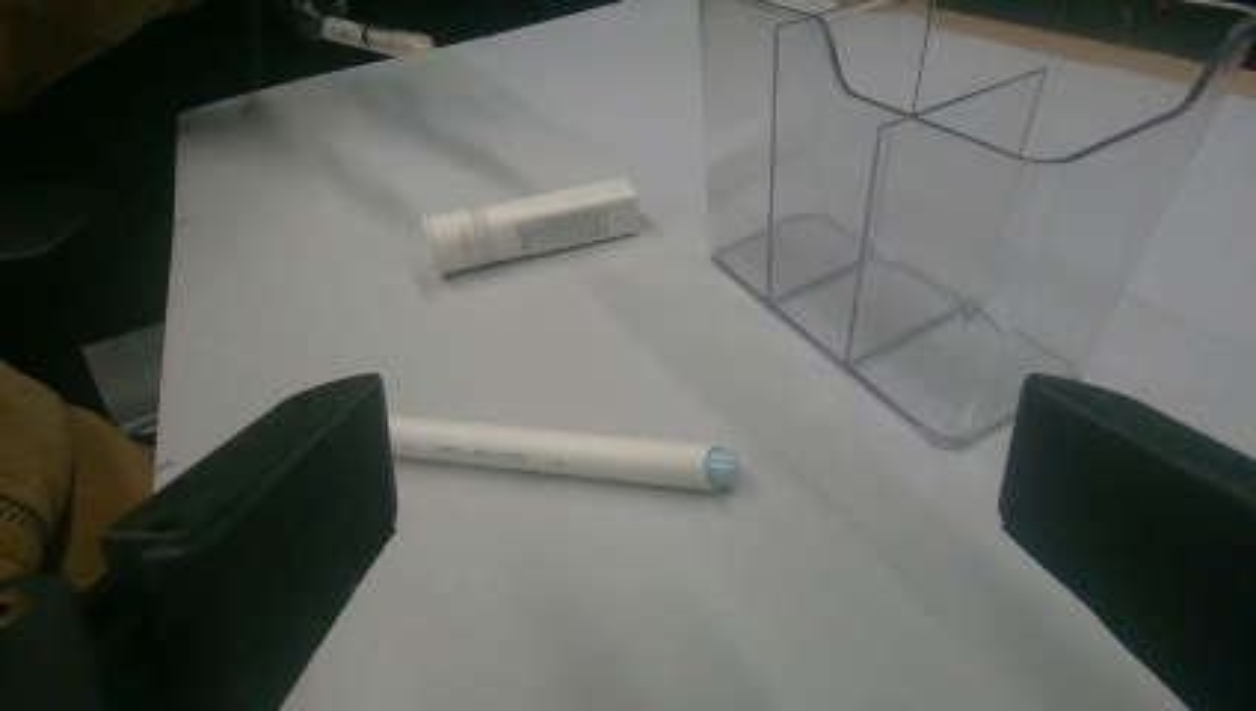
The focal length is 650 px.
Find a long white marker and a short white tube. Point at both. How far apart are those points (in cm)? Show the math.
Long white marker: pixel (570, 451), depth ≈ 18.1 cm
Short white tube: pixel (534, 226), depth ≈ 26.8 cm
Offset in the image plane ≈ 8.4 cm
Depth offset = 26.8 − 18.1 = 8.7 cm
Distance = √(offset in the image plane² + depth offset²) = √(8.4² + 8.7²) = 12.1 cm
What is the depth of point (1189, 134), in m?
0.14
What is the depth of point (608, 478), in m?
0.18
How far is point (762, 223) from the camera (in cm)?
21.5
